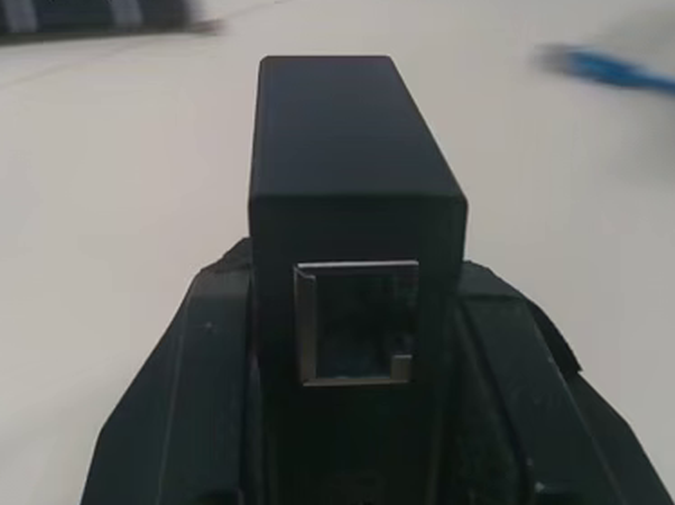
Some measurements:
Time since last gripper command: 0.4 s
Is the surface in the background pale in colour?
Yes, the background surface is pale.

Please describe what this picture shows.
The picture shows a black, box-shaped object with a metal-edged square opening, positioned between dark gripper-like parts above a pale surface, with a blurry blue cable-like object at the upper right and a dark, striped object at the upper left.

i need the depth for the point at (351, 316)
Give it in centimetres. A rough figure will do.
7 cm

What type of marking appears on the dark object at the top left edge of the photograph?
Light-coloured stripes or bands

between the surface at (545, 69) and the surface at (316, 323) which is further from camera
The surface at (545, 69)

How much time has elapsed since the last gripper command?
0.4 s

